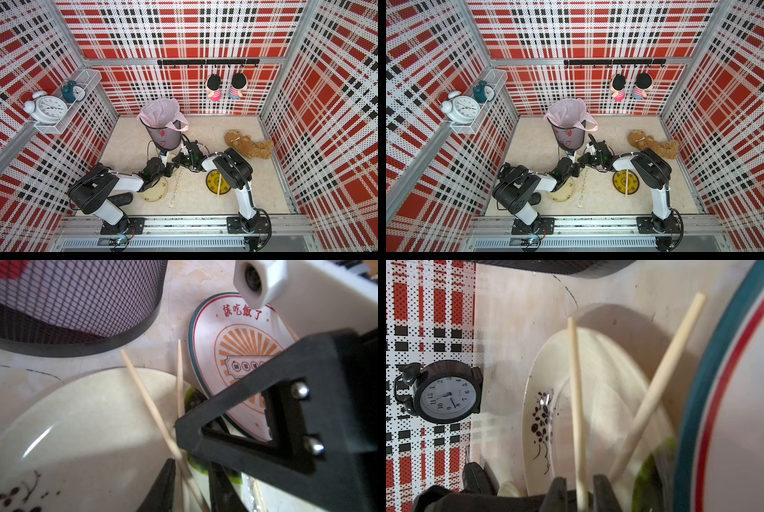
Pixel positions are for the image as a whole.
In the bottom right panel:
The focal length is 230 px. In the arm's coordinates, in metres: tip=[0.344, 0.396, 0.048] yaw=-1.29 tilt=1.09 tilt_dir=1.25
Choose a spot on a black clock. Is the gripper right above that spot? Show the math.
Black clock: at (444, 394)
Spot straight below the gripper: (634, 479)
Error right in the picture ≈ -0.383 m
Error up in the picture ≈ 0.020 m
Picture right, in the arm's axes = (cos(yaw), sin(yaw)) = (cos(-1.29), sin(-1.29)) = (0.277, -0.961)
Picture up, in the arm's axes = (-sin(yaw), cos(yaw)) = (0.961, 0.277)
Move = error right × picture right + error up × picture up = -0.383 × (0.277, -0.961) + 0.020 × (0.961, 0.277) = (-0.087, 0.374) m
Target = tip + move = (0.344, 0.396) + (-0.087, 0.374) = (0.257, 0.770) m
Length of the move = √((-0.087)² + 0.374²) = 0.384 m
Lined up (within 0.02 m)? 0.384 ≥ 0.02, so no
